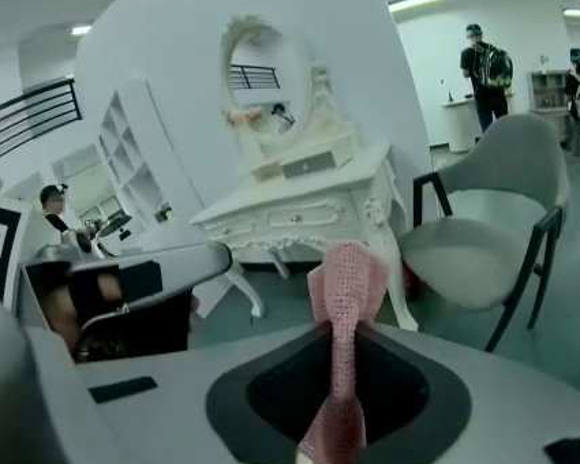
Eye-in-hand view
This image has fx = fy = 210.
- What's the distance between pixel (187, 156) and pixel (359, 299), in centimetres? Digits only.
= 172.1
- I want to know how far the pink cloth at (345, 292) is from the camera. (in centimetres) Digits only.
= 9.9
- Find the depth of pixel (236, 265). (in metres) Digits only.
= 1.972
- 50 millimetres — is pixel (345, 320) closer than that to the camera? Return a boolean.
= false
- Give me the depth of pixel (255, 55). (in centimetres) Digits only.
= 88.0
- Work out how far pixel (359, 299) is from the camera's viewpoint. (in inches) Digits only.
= 3.9
